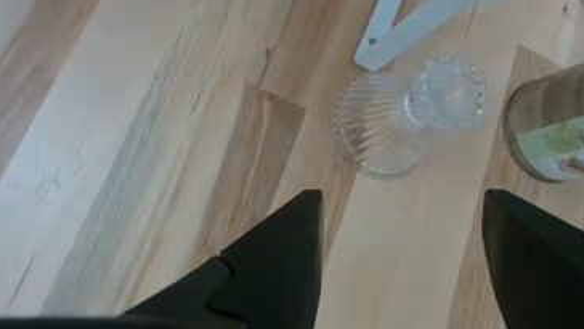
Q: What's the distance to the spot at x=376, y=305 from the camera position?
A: about 30.5 cm
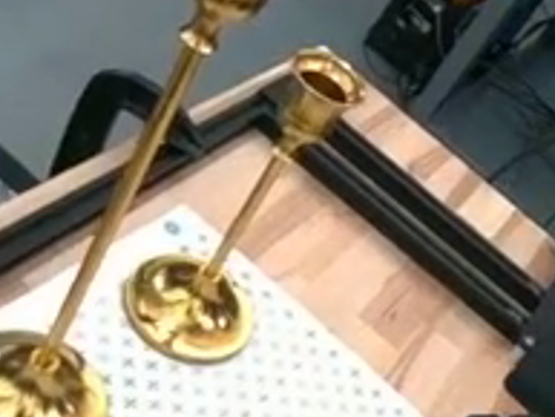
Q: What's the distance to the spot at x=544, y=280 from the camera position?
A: about 91.3 cm
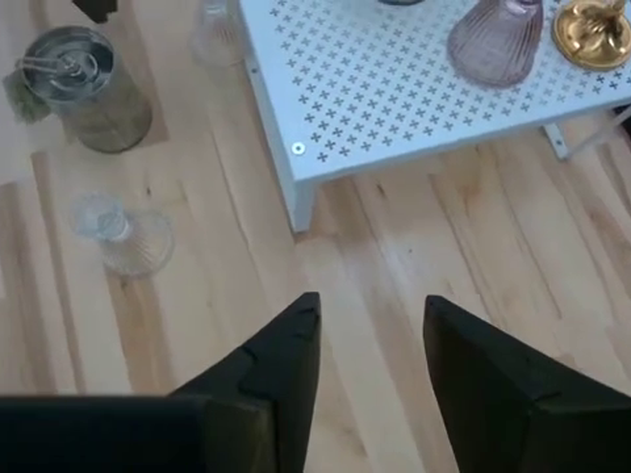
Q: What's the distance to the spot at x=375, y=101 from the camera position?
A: about 31.3 cm
